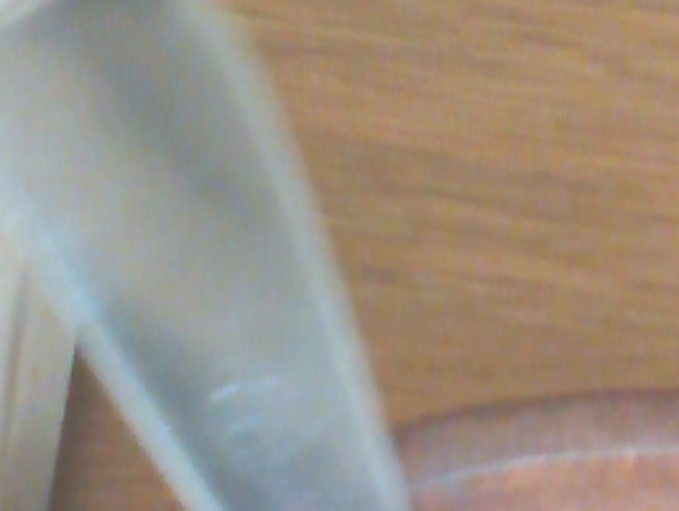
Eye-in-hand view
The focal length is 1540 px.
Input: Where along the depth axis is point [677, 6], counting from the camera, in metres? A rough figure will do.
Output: I'd estimate 0.19 m.
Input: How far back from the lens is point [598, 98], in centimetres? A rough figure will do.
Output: Close to 19 cm.
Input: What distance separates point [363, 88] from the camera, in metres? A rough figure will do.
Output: About 0.19 m from the camera.
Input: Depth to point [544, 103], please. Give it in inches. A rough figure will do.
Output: 8 in from the camera.
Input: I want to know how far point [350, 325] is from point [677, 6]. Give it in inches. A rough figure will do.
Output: Best guess: 2 in.
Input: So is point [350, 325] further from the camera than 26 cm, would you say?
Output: no
